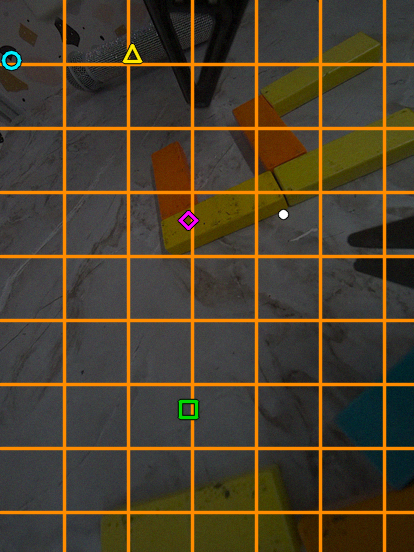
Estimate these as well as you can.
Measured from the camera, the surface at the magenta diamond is 0.194m away.
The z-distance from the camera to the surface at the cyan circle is 0.475m.
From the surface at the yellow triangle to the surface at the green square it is 0.434m.
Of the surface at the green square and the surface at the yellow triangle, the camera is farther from the surface at the yellow triangle.
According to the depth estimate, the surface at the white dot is 0.178m from the camera.
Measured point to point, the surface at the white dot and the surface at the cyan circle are 0.612m apart.
